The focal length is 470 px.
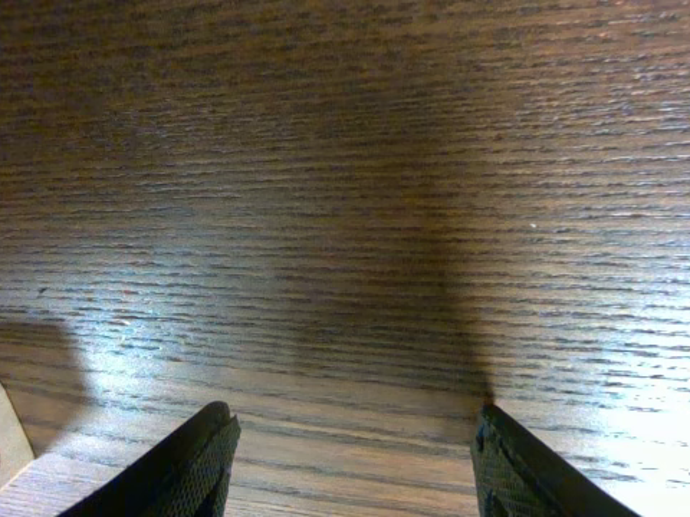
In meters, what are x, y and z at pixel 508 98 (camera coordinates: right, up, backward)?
(0.026, 0.026, -0.074)

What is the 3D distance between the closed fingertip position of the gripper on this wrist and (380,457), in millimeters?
17

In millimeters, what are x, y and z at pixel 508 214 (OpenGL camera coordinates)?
(28, 8, -80)

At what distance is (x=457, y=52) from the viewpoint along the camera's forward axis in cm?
7.3

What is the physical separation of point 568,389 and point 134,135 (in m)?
0.098

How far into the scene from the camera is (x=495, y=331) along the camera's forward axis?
0.088 m

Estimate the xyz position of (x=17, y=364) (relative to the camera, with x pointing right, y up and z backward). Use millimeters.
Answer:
(-88, -28, -126)

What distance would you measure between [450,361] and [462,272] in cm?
1.9

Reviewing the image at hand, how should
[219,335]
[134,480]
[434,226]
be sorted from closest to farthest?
[134,480] → [434,226] → [219,335]

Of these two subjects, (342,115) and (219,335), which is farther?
(219,335)

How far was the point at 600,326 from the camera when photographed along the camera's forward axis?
8.3 centimetres

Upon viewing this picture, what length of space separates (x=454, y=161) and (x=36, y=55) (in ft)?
0.275

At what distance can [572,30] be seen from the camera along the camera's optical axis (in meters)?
0.068

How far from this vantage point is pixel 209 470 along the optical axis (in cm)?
8.1

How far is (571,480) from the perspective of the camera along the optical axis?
0.207 ft

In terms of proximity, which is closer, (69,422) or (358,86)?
(358,86)

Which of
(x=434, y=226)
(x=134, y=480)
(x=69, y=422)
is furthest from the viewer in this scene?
(x=69, y=422)

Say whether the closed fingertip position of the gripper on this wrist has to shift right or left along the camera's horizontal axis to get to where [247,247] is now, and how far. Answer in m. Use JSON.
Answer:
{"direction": "left", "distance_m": 0.021}

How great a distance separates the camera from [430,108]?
0.253 feet

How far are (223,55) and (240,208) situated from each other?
28 millimetres

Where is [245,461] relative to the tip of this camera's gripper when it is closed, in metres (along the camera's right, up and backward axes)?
(-0.026, -0.017, -0.023)

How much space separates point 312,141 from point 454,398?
0.059m

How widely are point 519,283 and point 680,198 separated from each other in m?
0.028

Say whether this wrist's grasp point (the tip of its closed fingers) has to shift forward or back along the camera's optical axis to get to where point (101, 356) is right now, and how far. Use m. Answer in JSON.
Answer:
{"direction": "forward", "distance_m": 0.022}

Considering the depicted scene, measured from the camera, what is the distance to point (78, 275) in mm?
109

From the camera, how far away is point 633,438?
8.9 centimetres
